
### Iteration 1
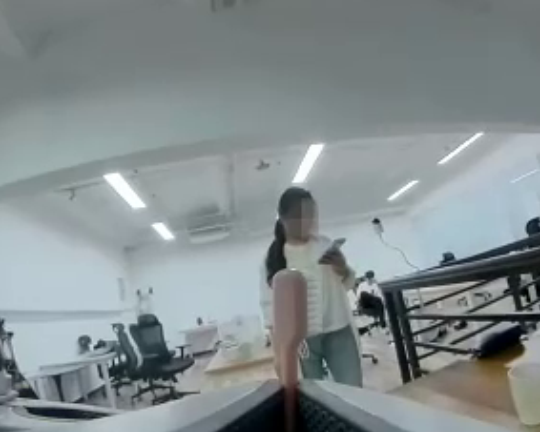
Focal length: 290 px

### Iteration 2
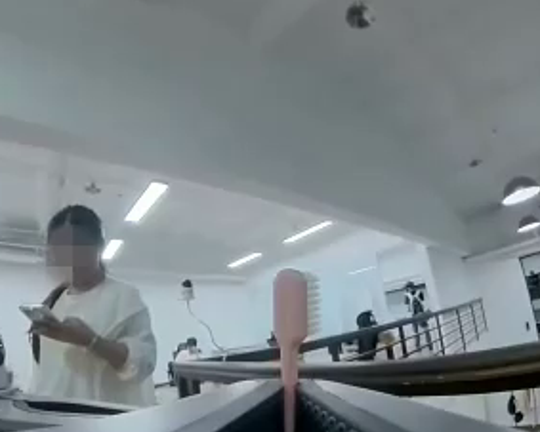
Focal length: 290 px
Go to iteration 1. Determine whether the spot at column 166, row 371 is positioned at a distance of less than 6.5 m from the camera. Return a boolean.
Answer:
True
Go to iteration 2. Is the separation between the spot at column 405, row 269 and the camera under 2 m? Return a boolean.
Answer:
False
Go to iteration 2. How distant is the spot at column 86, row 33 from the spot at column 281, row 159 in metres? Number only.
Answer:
1.56
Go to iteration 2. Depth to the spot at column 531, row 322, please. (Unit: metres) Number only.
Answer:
4.20
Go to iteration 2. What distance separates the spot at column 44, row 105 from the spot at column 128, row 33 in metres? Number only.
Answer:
0.75
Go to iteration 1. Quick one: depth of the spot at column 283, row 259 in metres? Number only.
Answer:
1.42
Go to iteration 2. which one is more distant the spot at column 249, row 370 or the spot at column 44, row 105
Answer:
spot at column 44, row 105
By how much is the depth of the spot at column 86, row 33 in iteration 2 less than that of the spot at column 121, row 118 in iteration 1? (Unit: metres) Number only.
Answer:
0.37
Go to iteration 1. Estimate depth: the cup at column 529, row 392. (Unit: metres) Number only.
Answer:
0.34
